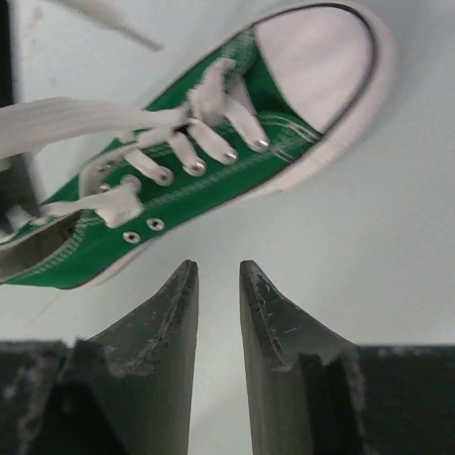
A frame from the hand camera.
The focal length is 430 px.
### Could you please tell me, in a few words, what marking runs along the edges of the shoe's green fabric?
Lines of pale stitching

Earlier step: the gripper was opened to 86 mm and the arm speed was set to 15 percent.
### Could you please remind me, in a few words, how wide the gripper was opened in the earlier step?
86 mm

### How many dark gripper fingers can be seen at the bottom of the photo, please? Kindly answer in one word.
Two

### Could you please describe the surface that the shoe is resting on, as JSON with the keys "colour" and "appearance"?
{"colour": "pale grey-white", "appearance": "plain and smooth"}

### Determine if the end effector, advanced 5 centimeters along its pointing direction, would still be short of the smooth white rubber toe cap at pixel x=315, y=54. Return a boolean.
True

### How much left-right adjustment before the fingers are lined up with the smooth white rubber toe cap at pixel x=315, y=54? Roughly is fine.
Right: 5 centimeters.

